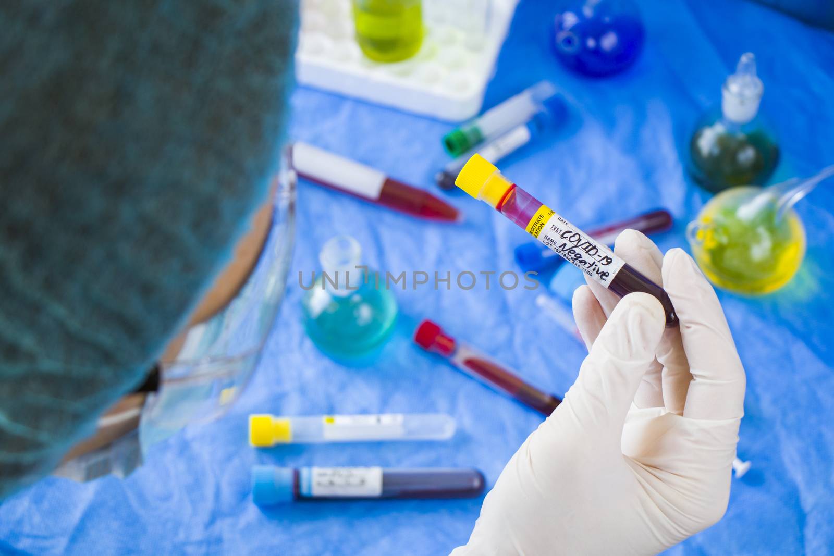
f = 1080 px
[INFO] estimated depth of the yellow capped tube at pixel (558, 233) (millimetres): 411
[INFO] sensor-to-blood collection tube at pixel (360, 483) distance (millimetres): 482
[INFO] the spot at pixel (384, 423) or the spot at pixel (163, 56) farther away: spot at pixel (384, 423)
[INFO] distance from the yellow capped tube at pixel (558, 233) to the blood collection tube at pixel (360, 483) (millimetres): 153
[INFO] camera depth of the spot at pixel (592, 186) (millimetres): 571
[INFO] viewer distance to the spot at pixel (670, 234) (millimetres): 551
